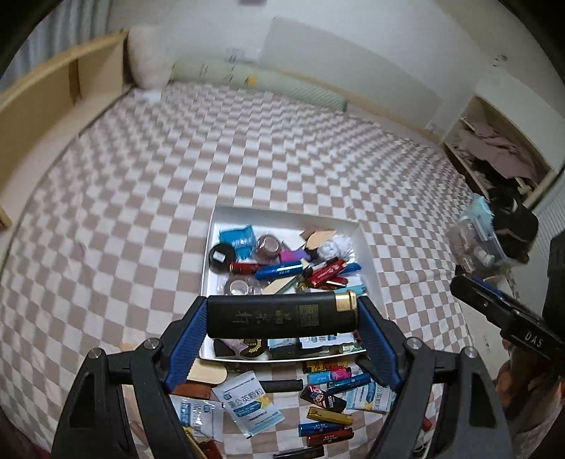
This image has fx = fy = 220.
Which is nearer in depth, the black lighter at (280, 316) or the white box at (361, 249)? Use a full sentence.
Measured from the camera, the closer of the black lighter at (280, 316) and the white box at (361, 249) is the black lighter.
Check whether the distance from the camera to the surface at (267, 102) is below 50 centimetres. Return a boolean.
False
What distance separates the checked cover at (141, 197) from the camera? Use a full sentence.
The camera is separated from the checked cover at (141, 197) by 38.9 centimetres.
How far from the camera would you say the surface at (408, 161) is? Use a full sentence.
Along the camera's viewing axis, the surface at (408, 161) is 85.7 centimetres out.
